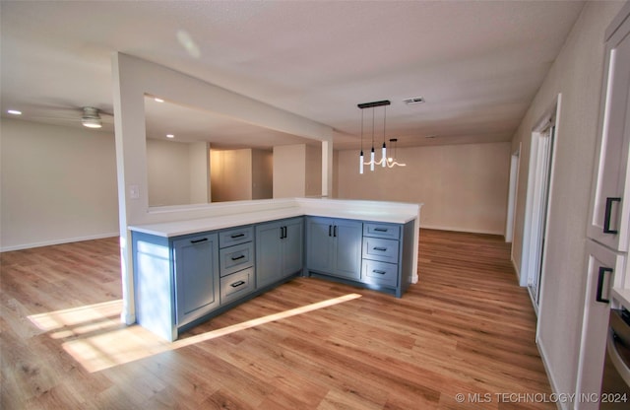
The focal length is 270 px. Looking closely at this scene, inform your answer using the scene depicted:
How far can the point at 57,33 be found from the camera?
2.06m

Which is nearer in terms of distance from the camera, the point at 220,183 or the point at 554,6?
the point at 554,6

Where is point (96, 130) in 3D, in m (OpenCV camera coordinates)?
(-4.83, -1.65, 5.96)

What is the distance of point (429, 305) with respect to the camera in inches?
119

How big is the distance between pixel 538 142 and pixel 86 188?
8136 mm

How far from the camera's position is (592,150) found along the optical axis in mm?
1403

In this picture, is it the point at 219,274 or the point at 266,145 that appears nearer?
the point at 219,274

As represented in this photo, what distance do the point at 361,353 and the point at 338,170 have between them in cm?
766

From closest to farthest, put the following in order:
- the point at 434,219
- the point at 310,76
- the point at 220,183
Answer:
1. the point at 310,76
2. the point at 434,219
3. the point at 220,183

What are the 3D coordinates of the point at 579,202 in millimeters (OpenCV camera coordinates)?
(1521, -14, 1549)

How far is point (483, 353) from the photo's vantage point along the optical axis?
7.10ft

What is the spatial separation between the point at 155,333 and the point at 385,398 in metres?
2.01

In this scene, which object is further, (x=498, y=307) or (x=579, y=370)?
(x=498, y=307)

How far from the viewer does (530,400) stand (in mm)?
1697

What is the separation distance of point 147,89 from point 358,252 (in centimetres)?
286

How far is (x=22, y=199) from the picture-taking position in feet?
16.5

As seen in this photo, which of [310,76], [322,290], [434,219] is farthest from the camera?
[434,219]

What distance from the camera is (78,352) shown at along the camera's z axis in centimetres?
215

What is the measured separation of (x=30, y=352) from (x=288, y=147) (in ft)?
21.6

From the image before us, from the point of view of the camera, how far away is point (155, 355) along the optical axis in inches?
83.3

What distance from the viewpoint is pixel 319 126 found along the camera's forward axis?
16.9 feet

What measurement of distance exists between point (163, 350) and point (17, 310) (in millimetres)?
1934

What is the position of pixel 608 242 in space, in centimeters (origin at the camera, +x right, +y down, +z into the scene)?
(130, 17, 119)
